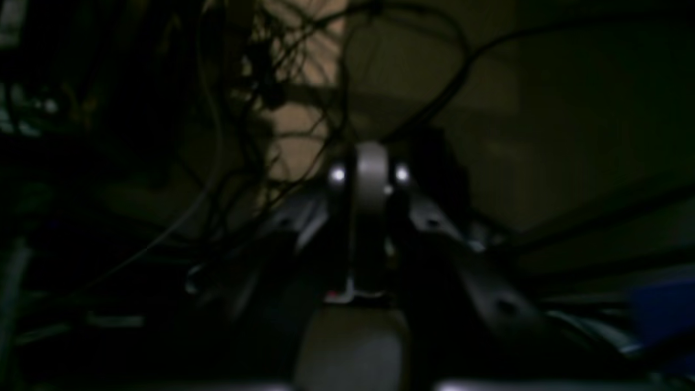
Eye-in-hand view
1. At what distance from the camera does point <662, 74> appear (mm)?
I'd say 857 mm.
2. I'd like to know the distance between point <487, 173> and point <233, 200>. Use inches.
About 22.4 in.
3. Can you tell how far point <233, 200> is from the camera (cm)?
Close to 76.9 cm.
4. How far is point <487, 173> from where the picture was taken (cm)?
I'd estimate 79.3 cm.
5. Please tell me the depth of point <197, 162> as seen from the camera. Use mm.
I'd estimate 800 mm.
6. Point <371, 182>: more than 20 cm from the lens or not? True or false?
False
